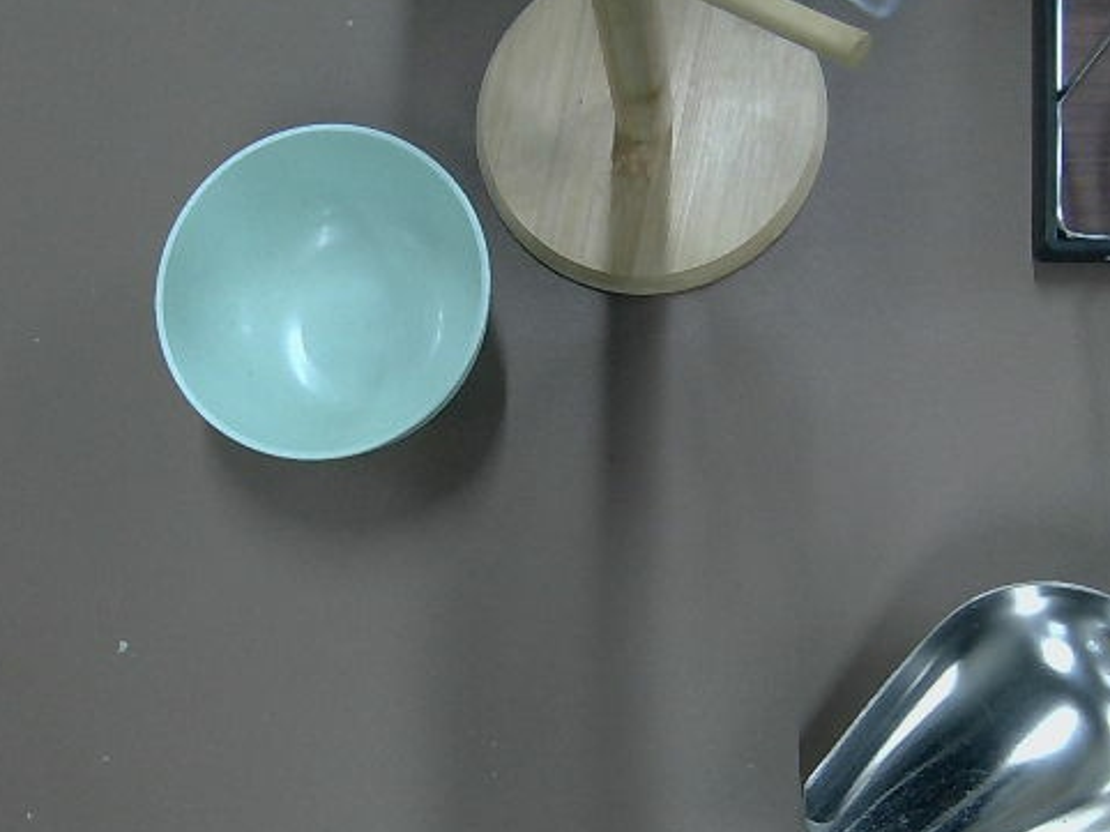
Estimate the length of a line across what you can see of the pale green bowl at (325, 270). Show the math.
True size ~ 13.3 cm
Edge pixels: (157, 291), (489, 291)
Size in the image = 489 - 157 = 332 px
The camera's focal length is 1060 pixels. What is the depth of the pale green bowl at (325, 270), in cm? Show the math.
Depth = focal length * true size / size in the image = 1060 * 13.3 / 332 = 42.5 cm
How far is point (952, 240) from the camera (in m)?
0.445
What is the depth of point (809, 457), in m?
0.442
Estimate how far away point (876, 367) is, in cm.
44.3
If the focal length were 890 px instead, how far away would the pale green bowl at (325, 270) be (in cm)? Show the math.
Depth = focal length * true size / size in the image = 890 * 13.3 / 332 = 35.7 cm
